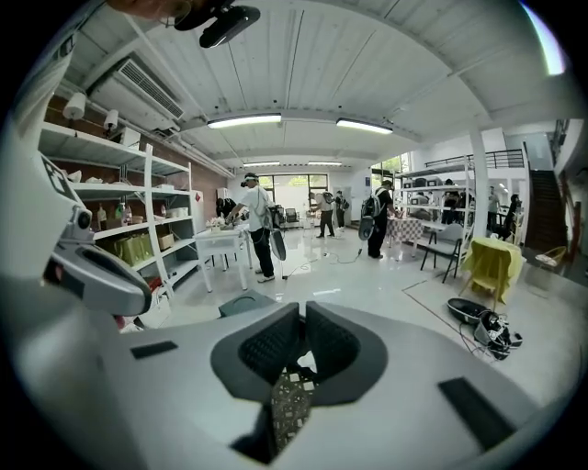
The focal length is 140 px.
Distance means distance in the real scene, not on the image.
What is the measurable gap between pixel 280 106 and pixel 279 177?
279.1cm

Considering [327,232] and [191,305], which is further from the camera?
[327,232]

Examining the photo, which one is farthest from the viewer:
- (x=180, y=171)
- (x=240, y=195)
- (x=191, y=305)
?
(x=240, y=195)

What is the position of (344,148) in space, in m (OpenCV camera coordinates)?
(1.448, -2.706, 3.952)

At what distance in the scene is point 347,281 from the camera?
1805 millimetres

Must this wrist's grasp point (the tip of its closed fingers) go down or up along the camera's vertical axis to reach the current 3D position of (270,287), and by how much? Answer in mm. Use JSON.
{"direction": "down", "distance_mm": 690}

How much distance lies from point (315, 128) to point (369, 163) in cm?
297.5

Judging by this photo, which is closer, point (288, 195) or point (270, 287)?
point (270, 287)

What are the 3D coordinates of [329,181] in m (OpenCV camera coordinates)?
(1.135, -1.908, 4.949)

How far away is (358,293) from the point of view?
4.960ft

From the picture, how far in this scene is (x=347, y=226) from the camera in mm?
5735

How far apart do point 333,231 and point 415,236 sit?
2.405 metres

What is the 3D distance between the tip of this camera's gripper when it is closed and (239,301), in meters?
0.437

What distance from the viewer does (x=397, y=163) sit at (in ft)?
16.324

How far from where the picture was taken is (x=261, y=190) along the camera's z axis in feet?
5.722

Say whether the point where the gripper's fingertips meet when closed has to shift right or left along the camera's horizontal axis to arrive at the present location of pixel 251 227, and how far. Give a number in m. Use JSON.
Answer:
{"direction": "left", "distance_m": 0.629}

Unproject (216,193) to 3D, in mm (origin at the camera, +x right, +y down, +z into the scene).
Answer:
(-2979, -1410, 4478)

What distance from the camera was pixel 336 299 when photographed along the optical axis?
4.769 ft

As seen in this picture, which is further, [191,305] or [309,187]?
[309,187]

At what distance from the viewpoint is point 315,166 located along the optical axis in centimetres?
477.1

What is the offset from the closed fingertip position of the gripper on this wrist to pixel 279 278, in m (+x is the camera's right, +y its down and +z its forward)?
(-0.279, 0.639, 1.888)

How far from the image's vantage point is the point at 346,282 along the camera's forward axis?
1.780 metres

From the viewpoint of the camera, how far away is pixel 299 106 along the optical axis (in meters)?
1.987

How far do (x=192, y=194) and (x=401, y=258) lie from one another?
13.494 ft

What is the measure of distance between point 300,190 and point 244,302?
478.5cm

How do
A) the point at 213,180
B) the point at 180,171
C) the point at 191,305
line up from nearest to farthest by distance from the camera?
the point at 191,305 → the point at 180,171 → the point at 213,180

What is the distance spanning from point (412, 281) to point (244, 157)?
495.5cm
